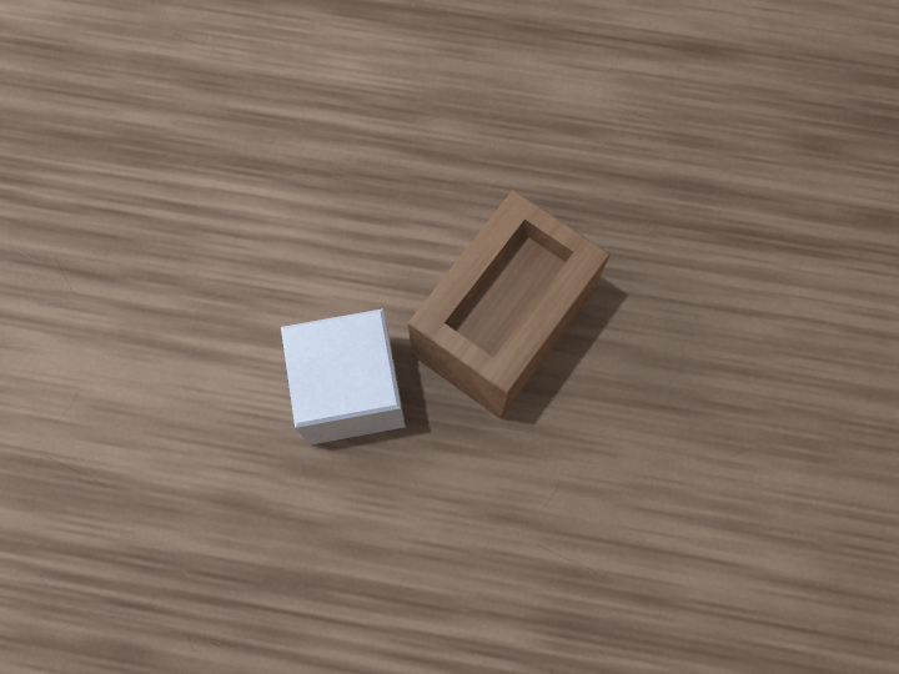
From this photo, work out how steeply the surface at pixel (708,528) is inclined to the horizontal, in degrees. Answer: 0
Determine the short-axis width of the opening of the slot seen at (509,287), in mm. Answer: 20
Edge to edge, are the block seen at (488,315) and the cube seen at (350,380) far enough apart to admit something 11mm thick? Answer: no
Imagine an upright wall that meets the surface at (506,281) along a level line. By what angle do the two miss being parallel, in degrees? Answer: 90
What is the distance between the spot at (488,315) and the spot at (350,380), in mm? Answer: 53
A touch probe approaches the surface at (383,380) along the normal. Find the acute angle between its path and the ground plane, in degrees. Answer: 90
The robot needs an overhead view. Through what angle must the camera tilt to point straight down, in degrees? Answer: 17
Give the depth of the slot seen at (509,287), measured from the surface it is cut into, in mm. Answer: 12
